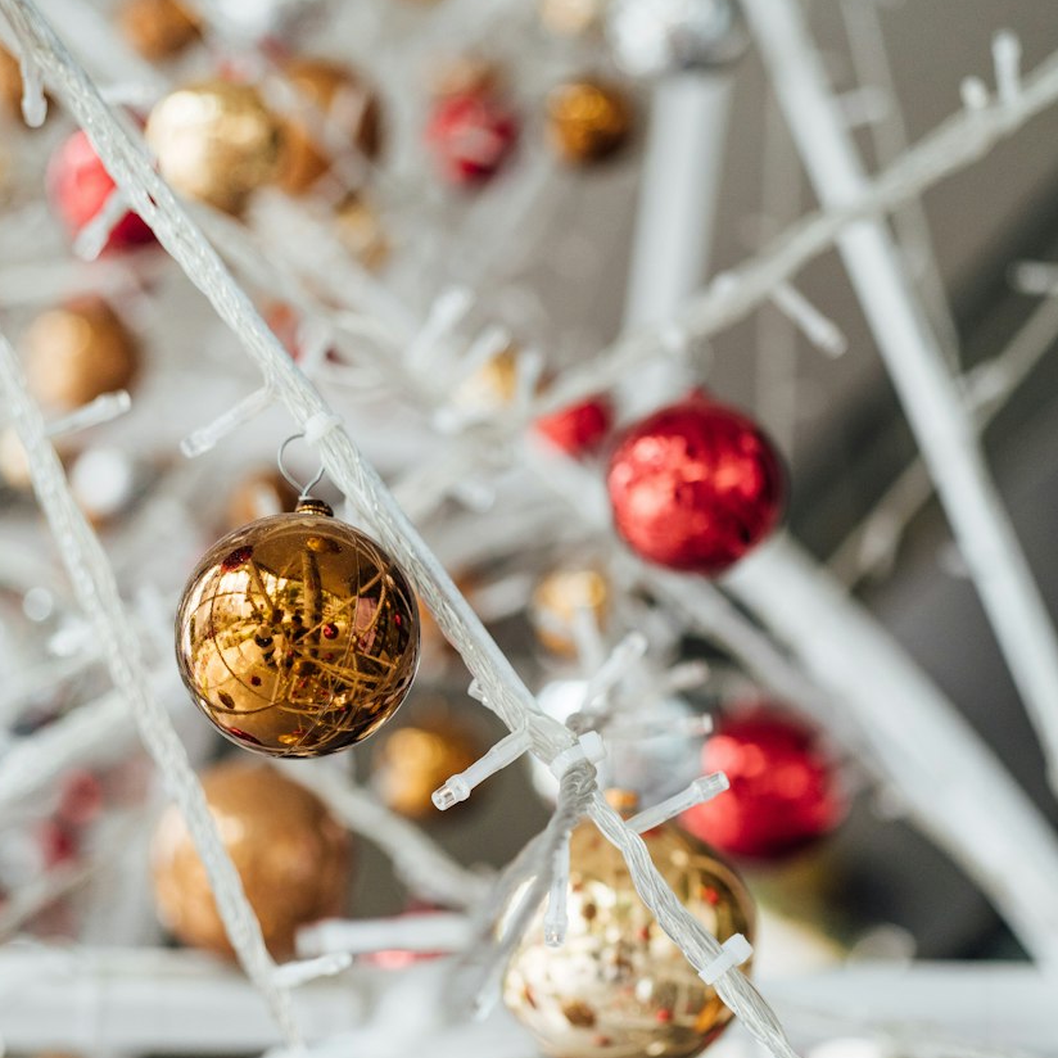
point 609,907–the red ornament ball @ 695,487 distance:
6.2 inches
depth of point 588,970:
27.6 inches
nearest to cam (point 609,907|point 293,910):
Point 609,907
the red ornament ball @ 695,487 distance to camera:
31.2 inches
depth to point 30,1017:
35.6 inches
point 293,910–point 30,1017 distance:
4.3 inches
